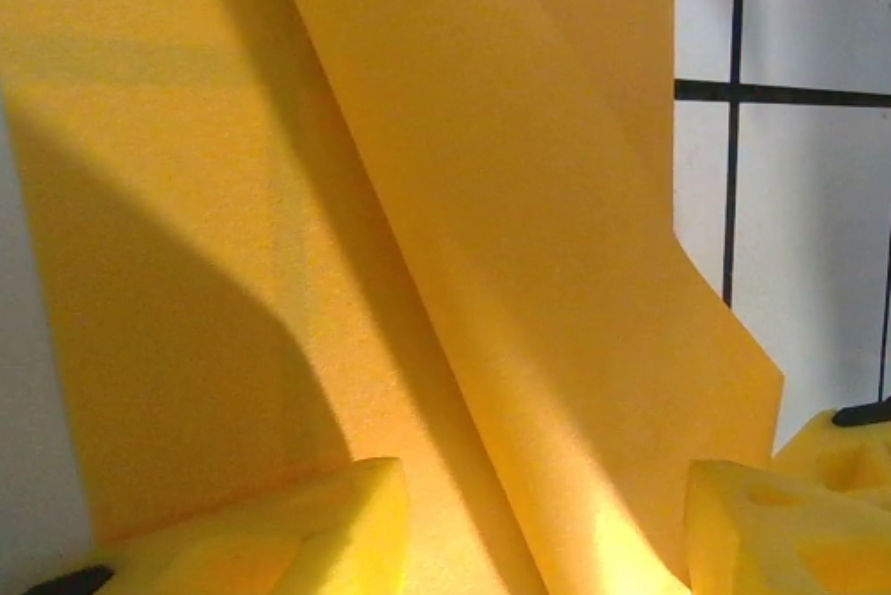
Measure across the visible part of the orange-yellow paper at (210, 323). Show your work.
Real span ~ 3.9 cm
Edge pixels: (64, 387), (394, 245)
Apparent span = sqrt((394 - 64)**2 + (387 - 245)**2) = 359 px
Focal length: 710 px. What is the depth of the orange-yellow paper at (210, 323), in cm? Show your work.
Depth = focal length * real span / apparent span = 710 * 3.9 / 359 = 7.7 cm
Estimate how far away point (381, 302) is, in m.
0.093
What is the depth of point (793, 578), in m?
0.063
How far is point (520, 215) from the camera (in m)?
0.099
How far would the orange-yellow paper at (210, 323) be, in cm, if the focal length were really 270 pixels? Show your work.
Depth = focal length * real span / apparent span = 270 * 3.9 / 359 = 2.9 cm
